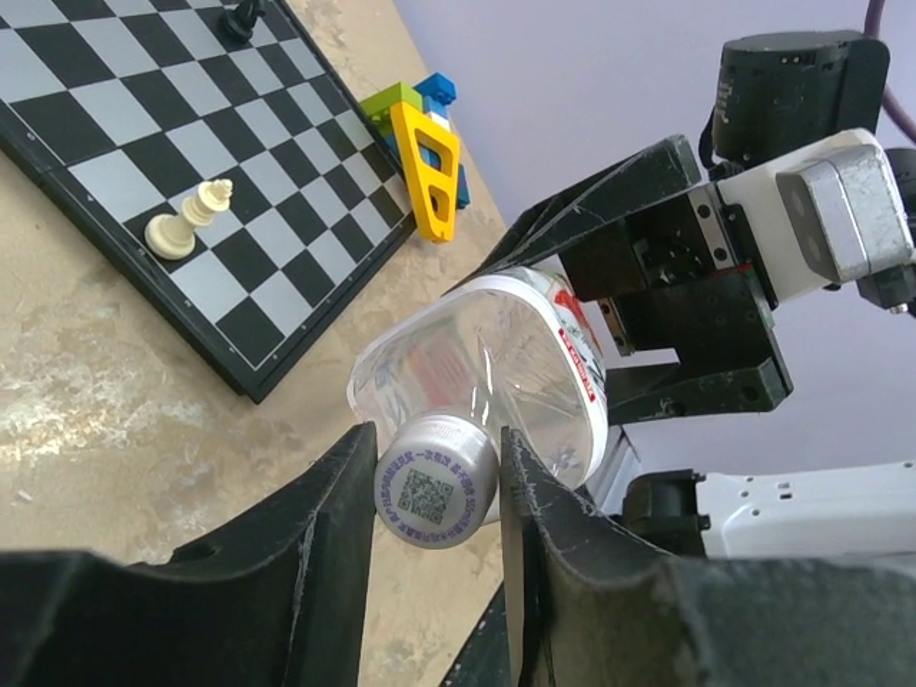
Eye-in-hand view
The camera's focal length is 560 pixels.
1. Flicking between left and right images of a stereo camera here, which would appear to jump less: the white pawn or the white cap at <437, 473>?
the white pawn
2. Which image direction, right or left, takes a centred tool away from the white pawn?
right
3. To stop the white cap at <437, 473> from being pushed sideways into the white pawn, which side of the white cap at <437, 473> should a stopper go on, left or right, as the camera sees it?
left
4. Suppose scene points in front of the lens get negative z values. Which object's z is the minimum of the two, the white pawn or the white cap at <437, 473>?
the white pawn
